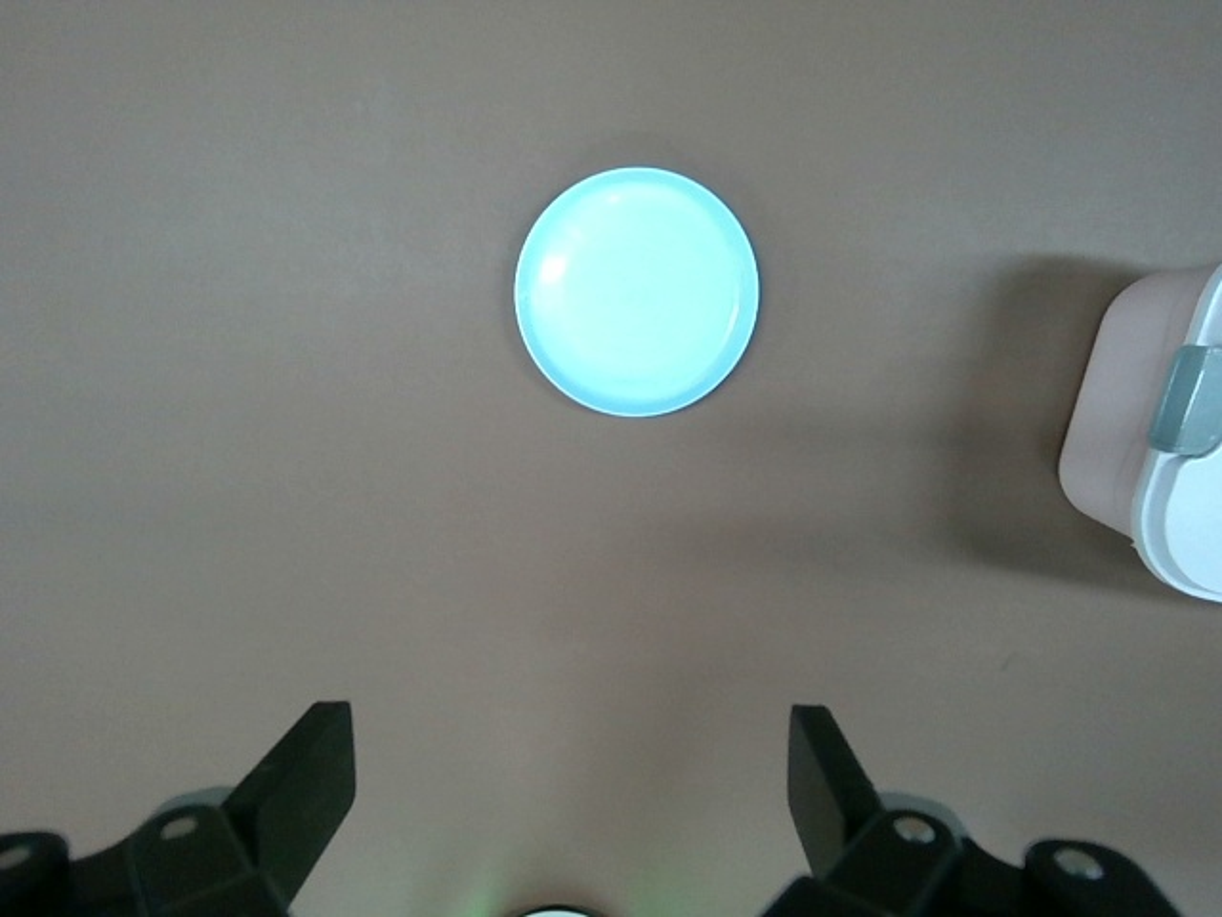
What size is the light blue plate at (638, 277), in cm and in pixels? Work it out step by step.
True span ≈ 18.6 cm
Edge pixels: (636, 169), (636, 415)
Span in pixels = 415 − 169 = 246 px
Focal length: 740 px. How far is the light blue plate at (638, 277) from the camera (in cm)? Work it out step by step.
Distance = focal length × true span ÷ span in pixels = 740 × 18.6 ÷ 246 = 56.0 cm
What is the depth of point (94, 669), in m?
0.644
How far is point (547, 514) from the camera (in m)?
0.616
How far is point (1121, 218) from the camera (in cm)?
56.8
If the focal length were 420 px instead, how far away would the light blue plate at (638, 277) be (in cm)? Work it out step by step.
Distance = focal length × true span ÷ span in pixels = 420 × 18.6 ÷ 246 = 31.8 cm
